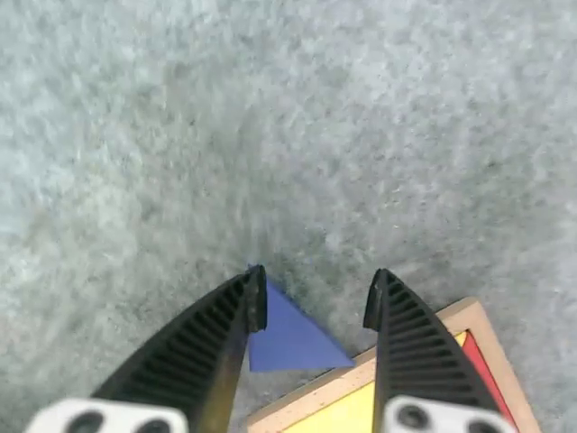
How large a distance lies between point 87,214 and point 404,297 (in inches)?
5.58

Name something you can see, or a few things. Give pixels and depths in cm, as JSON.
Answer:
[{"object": "blue triangle", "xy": [288, 338], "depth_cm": 18.5}]

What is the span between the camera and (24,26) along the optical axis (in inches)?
6.90

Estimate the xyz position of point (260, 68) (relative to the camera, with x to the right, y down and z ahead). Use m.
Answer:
(-0.011, -0.063, 0.181)

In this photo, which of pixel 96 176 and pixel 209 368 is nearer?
pixel 209 368

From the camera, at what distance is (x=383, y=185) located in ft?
0.622

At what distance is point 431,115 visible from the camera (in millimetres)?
188

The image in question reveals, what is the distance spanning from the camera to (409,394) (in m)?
0.081

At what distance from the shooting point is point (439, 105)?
18.8 cm

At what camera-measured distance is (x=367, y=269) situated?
192 millimetres

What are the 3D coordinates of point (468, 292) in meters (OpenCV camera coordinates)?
(0.088, 0.039, 0.196)

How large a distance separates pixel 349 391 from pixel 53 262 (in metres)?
0.146

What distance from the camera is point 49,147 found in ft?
0.594

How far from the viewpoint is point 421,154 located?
7.45 inches

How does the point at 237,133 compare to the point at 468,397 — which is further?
the point at 237,133

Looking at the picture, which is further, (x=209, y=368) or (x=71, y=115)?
(x=71, y=115)

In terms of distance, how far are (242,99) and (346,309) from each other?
0.355 ft

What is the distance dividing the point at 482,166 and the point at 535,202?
31 millimetres
